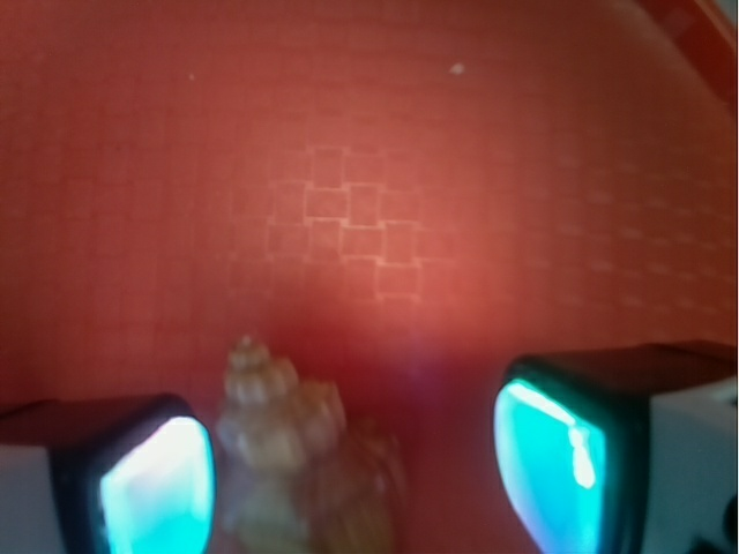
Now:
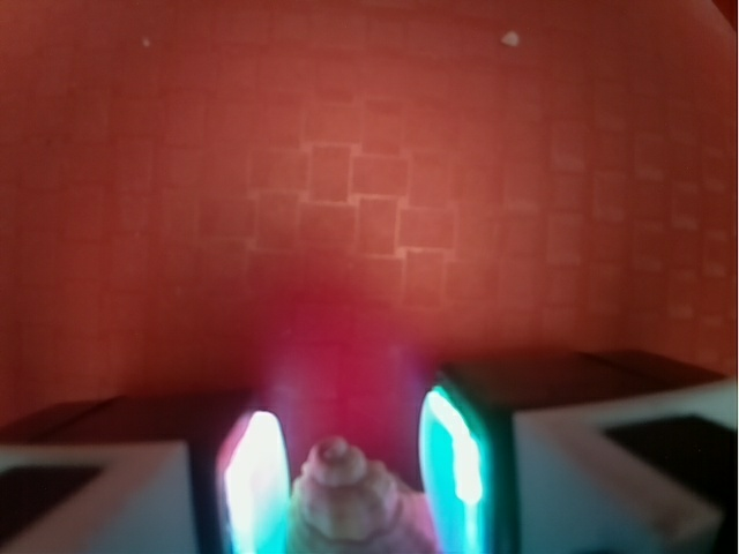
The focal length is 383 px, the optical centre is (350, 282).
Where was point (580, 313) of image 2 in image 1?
[516, 267]
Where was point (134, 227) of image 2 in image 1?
[185, 210]
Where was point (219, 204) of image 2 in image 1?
[248, 193]
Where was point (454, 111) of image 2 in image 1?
[416, 123]
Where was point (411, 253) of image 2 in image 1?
[388, 225]
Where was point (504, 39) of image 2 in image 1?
[451, 70]
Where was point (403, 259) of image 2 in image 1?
[382, 229]
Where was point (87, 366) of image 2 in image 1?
[147, 314]
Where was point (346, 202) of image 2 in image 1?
[340, 189]
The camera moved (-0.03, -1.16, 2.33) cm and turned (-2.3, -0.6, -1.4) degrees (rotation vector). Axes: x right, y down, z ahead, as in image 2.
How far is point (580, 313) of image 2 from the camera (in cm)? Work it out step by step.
Match in image 1: (516, 267)
Lens distortion: small
With the camera's turn undone = (516, 267) rotated by (2.3, 0.6, 1.4) degrees = (522, 256)
Parallax in x = 522 - 580 = -58 px
Pixels from centre = 522 - 350 = 172 px
Depth = (focal length · move right - pixels from centre · move ahead) / parallax = (383 · (-0.03) - 172 · 2.33) / (-58) = (-11.49 - 400.76) / (-58) = -412.25 / (-58) = 7.1 cm
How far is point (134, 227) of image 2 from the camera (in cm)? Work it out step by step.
Match in image 1: (185, 210)
Lens distortion: small
With the camera's turn undone = (185, 210) rotated by (2.3, 0.6, 1.4) degrees = (190, 190)
Parallax in x = 190 - 134 = 56 px
Pixels from centre = 190 - 350 = -160 px
Depth = (focal length · move right - pixels from centre · move ahead) / parallax = (383 · (-0.03) - (-160) · 2.33) / 56 = (-11.49 - (-372.8)) / 56 = 361.31 / 56 = 6.5 cm
